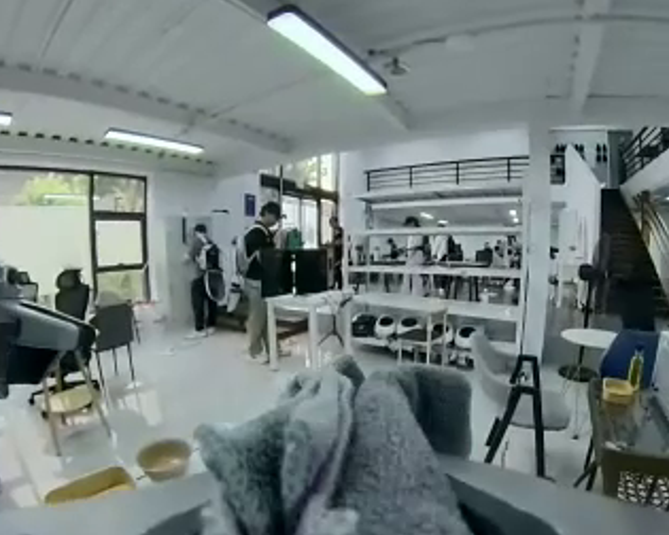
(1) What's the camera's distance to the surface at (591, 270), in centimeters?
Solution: Looks like 259.6 cm.
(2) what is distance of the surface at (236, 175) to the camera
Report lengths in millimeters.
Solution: I'd say 5855 mm.
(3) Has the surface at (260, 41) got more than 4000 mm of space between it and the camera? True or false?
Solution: False
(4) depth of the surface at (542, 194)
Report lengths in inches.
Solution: Somewhere near 118.5 in.
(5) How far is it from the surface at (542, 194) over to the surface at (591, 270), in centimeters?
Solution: Somewhere around 95.1 cm.
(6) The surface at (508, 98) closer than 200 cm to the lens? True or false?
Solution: False
